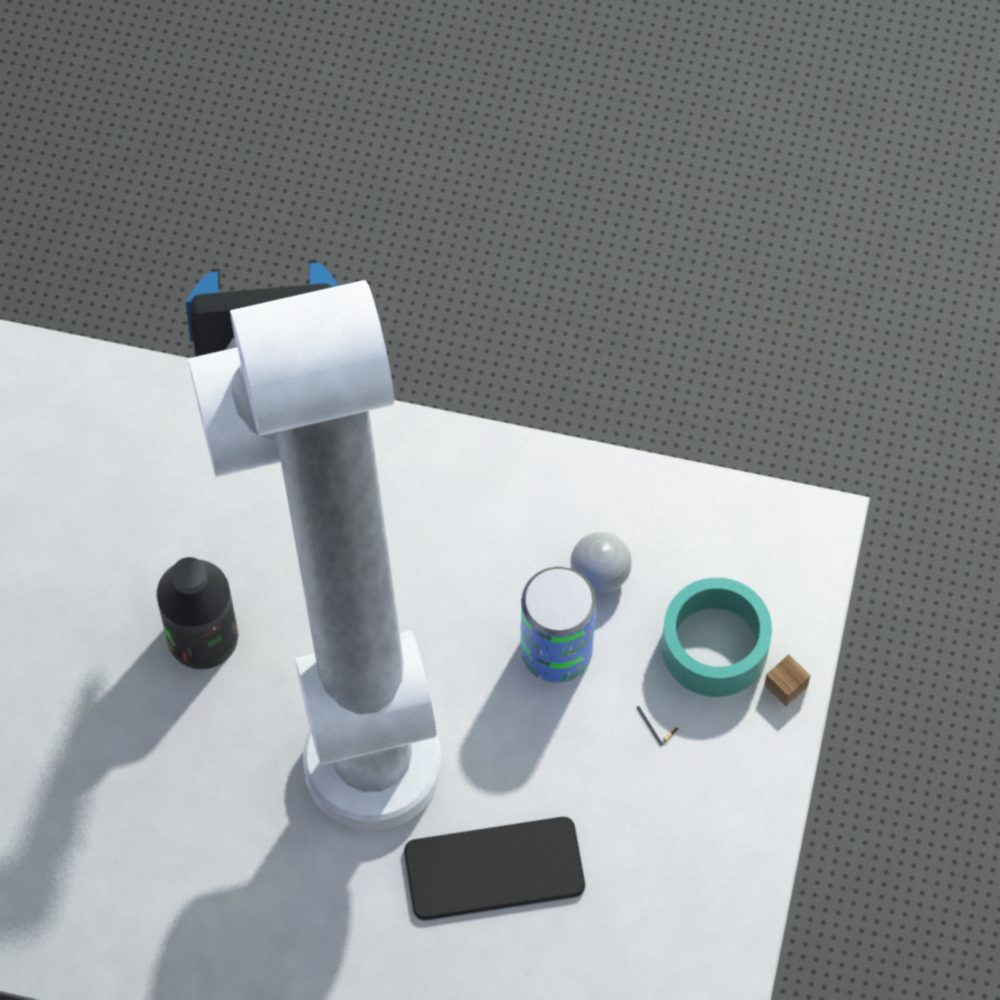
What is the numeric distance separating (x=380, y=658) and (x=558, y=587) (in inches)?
10.07

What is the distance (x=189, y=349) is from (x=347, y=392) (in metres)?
1.72

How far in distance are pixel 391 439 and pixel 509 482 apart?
0.12 metres

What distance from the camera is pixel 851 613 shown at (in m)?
3.91

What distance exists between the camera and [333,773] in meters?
2.90

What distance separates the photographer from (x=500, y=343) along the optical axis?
4.06 meters

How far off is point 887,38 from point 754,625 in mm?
1483

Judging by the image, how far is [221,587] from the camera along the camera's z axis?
2882mm

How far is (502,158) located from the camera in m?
4.17

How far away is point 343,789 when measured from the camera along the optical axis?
2.89 m

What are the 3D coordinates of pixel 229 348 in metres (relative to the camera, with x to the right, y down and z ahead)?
(-0.213, -0.119, 2.575)

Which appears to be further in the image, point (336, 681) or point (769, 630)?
point (769, 630)

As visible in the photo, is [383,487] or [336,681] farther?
[383,487]

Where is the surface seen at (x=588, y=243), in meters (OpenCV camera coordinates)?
(0.111, -0.323, 4.119)

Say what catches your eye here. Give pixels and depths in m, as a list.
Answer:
- phone (494,868): 2.887 m
- ball (602,561): 2.957 m

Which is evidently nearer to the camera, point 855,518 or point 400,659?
point 400,659

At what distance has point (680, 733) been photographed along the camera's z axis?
9.672 ft

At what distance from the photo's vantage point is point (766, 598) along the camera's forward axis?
3.00 m
